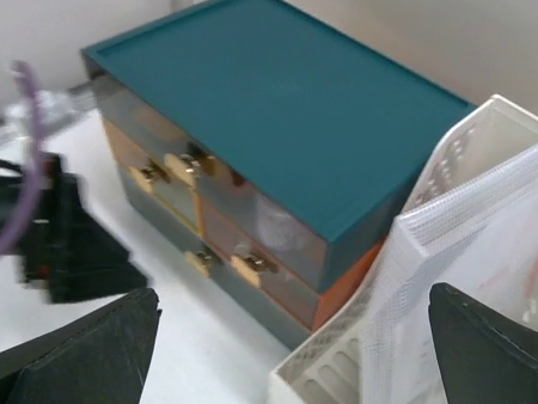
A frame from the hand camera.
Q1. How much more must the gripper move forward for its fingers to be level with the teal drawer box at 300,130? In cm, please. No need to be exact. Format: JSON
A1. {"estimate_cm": 26}

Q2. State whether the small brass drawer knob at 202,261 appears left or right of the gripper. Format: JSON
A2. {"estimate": "left"}

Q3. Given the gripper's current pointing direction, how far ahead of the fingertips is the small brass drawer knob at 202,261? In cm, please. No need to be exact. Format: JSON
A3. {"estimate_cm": 24}

